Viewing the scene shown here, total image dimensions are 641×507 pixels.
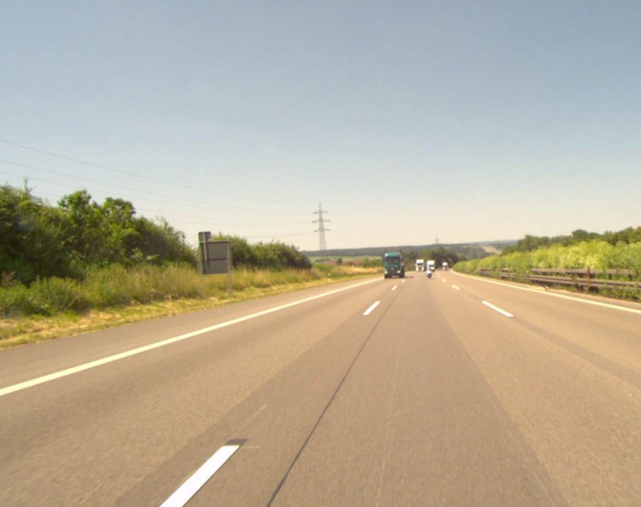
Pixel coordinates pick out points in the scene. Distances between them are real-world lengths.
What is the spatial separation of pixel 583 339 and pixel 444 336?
3.03m

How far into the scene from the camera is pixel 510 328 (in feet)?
38.5

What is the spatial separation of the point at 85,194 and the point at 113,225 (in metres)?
2.95

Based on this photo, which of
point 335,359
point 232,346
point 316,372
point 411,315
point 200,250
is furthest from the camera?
point 200,250

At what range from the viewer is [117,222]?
103ft

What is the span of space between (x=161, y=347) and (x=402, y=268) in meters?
57.3

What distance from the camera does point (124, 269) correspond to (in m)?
26.3

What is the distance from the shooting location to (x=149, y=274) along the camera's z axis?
91.9 feet

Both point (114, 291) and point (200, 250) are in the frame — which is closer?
point (114, 291)

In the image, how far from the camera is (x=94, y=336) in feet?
50.6

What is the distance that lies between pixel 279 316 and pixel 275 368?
30.7ft

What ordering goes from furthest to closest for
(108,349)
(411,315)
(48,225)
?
(48,225) → (411,315) → (108,349)

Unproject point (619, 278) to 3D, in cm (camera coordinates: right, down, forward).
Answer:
(1124, 92, 1645)

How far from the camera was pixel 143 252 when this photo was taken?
3242cm

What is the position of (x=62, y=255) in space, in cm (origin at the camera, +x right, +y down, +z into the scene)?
(-1095, 18, 2464)

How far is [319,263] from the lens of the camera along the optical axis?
7235cm

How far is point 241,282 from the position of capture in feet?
122

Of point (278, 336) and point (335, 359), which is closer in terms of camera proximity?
point (335, 359)

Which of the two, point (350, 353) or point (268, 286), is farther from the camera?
point (268, 286)

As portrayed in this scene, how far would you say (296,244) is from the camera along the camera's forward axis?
199 ft

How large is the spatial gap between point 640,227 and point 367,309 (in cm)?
6634

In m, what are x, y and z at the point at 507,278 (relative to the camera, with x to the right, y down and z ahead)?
(16.86, 2.21, 41.08)

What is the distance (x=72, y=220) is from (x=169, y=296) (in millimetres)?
5531
